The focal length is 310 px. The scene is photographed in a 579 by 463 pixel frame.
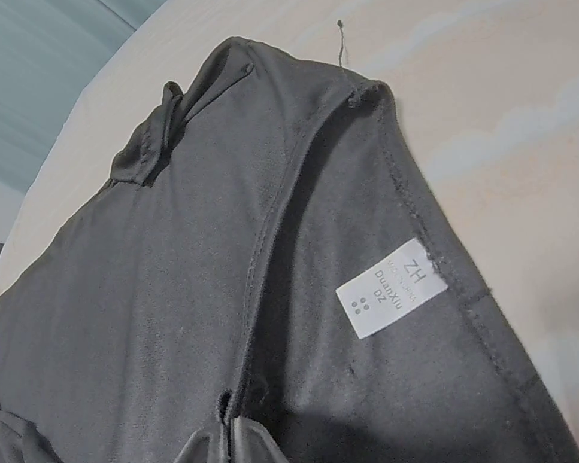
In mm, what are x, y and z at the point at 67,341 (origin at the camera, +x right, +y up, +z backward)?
(-172, -86, -193)

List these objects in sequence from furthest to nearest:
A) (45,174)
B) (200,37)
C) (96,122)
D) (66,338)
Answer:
(45,174) → (96,122) → (200,37) → (66,338)

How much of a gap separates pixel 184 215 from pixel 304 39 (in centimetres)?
14.9

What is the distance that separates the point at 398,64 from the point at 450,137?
56mm

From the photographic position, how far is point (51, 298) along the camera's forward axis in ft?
0.815

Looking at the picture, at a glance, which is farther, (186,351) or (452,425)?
(186,351)

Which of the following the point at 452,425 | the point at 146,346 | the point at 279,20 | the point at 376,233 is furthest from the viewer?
the point at 279,20

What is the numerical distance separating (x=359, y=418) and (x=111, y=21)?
67.30 inches

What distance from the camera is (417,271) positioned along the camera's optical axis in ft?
0.318

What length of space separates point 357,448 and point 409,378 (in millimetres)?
25

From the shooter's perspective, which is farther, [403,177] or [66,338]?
[66,338]

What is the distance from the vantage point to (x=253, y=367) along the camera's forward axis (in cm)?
10.5

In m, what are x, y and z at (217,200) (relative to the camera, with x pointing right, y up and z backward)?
(-0.039, 0.017, -0.168)

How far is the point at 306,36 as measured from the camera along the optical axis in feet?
0.678

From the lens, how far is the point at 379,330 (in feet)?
0.310

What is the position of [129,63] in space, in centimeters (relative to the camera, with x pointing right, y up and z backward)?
(-35.9, 41.4, -63.0)

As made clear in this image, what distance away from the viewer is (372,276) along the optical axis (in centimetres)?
10.4

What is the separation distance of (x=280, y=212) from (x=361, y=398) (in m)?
0.076

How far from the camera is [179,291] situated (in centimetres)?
15.1

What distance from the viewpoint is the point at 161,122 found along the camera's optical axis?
0.728ft

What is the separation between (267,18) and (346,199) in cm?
23.6

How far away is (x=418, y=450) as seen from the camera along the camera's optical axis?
7.1 centimetres

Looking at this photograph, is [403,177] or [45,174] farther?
[45,174]
